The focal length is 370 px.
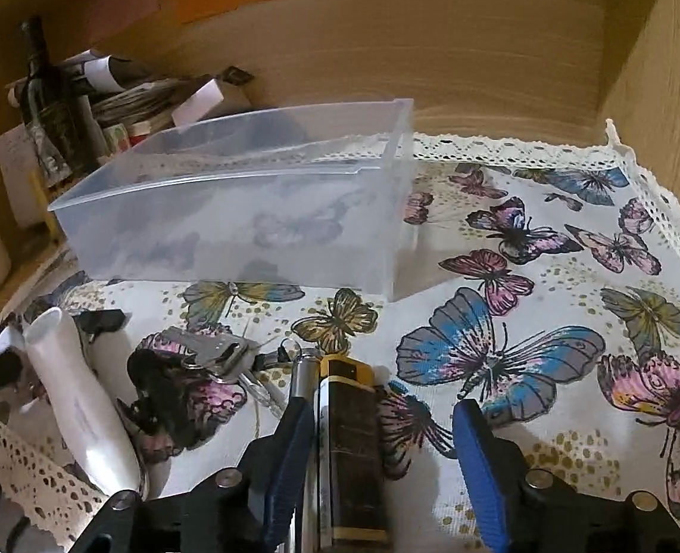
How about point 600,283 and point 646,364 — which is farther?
point 600,283

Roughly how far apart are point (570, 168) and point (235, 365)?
341 mm

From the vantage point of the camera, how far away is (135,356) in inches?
6.48

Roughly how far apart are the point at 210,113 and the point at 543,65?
386 mm

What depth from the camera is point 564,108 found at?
0.35 meters

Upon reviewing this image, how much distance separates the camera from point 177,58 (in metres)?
0.41

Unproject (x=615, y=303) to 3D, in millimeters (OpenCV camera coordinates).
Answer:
(140, 10, 150)

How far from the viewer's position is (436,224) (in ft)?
0.82

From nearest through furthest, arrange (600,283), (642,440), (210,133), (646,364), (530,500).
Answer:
1. (530,500)
2. (642,440)
3. (646,364)
4. (600,283)
5. (210,133)

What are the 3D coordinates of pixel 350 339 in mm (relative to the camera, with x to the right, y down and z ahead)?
(5, 31, 176)

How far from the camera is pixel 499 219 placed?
248 millimetres

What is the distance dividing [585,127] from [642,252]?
0.777 feet

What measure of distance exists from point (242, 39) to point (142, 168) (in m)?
0.21

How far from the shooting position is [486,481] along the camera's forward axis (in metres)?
0.07

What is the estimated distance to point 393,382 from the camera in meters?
0.15

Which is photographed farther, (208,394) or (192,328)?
(192,328)

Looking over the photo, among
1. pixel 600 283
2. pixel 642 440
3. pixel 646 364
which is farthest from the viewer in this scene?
pixel 600 283

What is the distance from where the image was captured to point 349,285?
203 millimetres

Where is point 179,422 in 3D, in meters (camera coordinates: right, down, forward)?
(-0.071, 0.060, 0.139)

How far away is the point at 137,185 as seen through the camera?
18.9cm

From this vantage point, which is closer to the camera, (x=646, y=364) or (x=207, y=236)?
(x=646, y=364)

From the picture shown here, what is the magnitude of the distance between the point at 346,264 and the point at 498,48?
0.34 metres

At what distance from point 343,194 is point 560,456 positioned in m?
0.14
